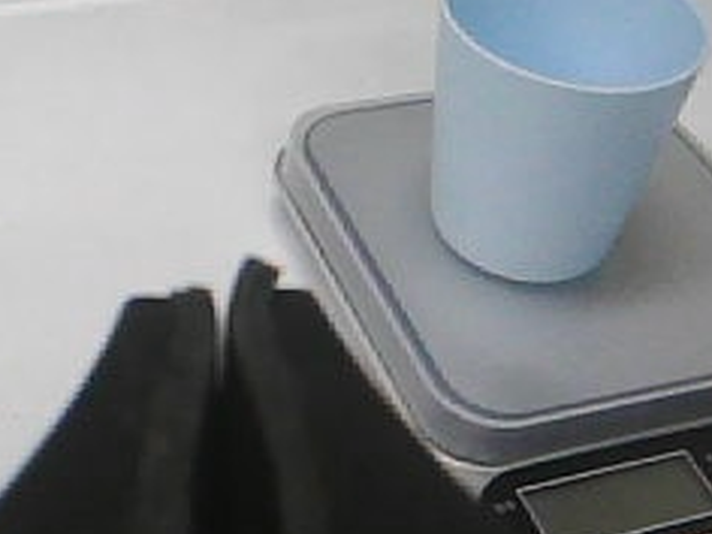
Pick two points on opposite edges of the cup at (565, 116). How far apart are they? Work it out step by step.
Real size ≈ 6.5 cm
Edge pixels: (436, 100), (669, 129)
Apparent size = √((669 − 436)² + (129 − 100)²) = 235 px
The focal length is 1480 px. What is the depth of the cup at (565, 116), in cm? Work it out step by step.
Distance from the camera = focal length × real size / apparent size = 1480 × 6.5 / 235 = 40.9 cm
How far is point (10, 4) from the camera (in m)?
0.616
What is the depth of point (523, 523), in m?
0.393
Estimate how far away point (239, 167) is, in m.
0.542
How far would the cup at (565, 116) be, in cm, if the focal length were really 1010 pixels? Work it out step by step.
Distance from the camera = focal length × real size / apparent size = 1010 × 6.5 / 235 = 27.9 cm
